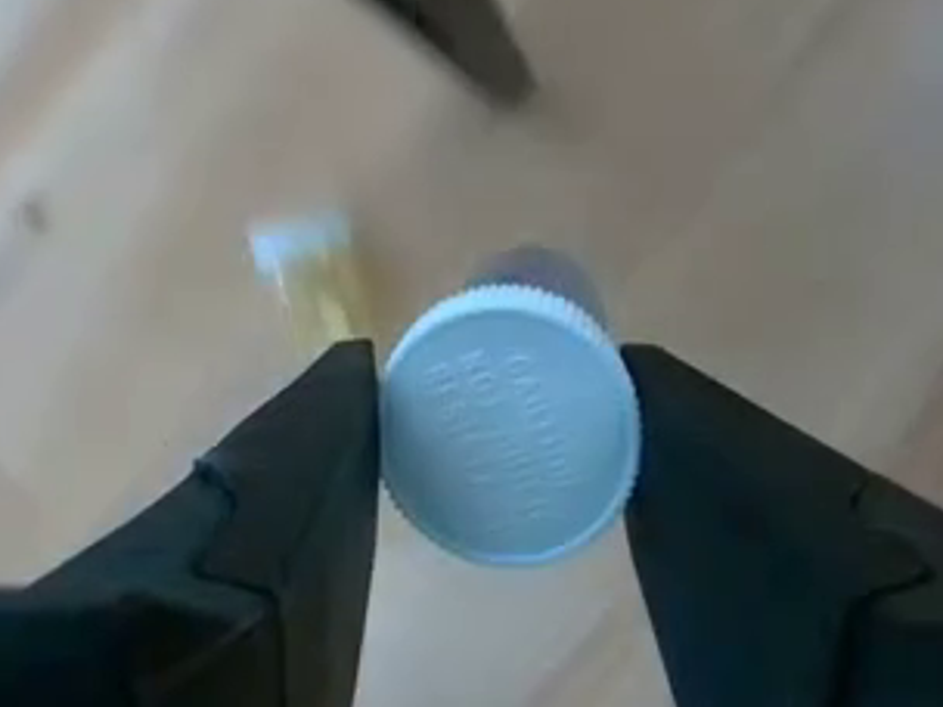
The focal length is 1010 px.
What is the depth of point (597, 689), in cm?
26.7
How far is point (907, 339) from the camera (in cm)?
25.3
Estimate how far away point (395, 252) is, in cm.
27.8
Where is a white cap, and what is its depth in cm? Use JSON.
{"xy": [510, 392], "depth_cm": 9.3}
